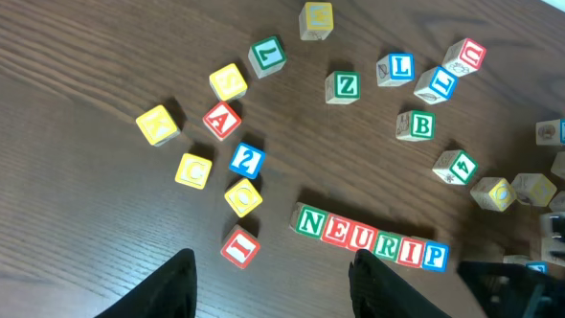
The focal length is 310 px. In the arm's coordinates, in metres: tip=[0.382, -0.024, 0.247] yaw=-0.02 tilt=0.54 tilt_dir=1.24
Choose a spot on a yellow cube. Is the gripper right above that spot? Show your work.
Yellow cube: pixel (242, 196)
Where the gripper would land: (229, 203)
Gap right in the picture ≈ 0.014 m
Gap up in the picture ≈ 0.006 m
Picture right, in the arm's axes = (cos(yaw), sin(yaw)) = (cos(-0.02), sin(-0.02)) = (1.000, -0.020)
Picture up, in the arm's axes = (-sin(yaw), cos(yaw)) = (0.020, 1.000)
Move = gap right × picture right + gap up × picture up = 0.014 × (1.000, -0.020) + 0.006 × (0.020, 1.000) = (0.014, 0.006) m
Goal = tip + move = (0.382, -0.024) + (0.014, 0.006) = (0.396, -0.018) m
Distance to move = √(0.014² + 0.006²) = 0.015 m
Lined up (within 0.02 m)? 0.015 < 0.02, so yes
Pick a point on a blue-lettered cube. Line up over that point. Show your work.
Blue-lettered cube: pixel (436, 85)
Where the gripper would land: (229, 203)
Gap right in the picture ≈ 0.234 m
Gap up in the picture ≈ 0.134 m
Picture right, in the arm's axes = (cos(yaw), sin(yaw)) = (cos(-0.02), sin(-0.02)) = (1.000, -0.020)
Picture up, in the arm's axes = (-sin(yaw), cos(yaw)) = (0.020, 1.000)
Move = gap right × picture right + gap up × picture up = 0.234 × (1.000, -0.020) + 0.134 × (0.020, 1.000) = (0.237, 0.129) m
Goal = tip + move = (0.382, -0.024) + (0.237, 0.129) = (0.619, 0.105) m
Distance to move = √(0.237² + 0.129²) = 0.270 m
Lined up before the move (within 0.02 m)? 0.270 ≥ 0.02, so no
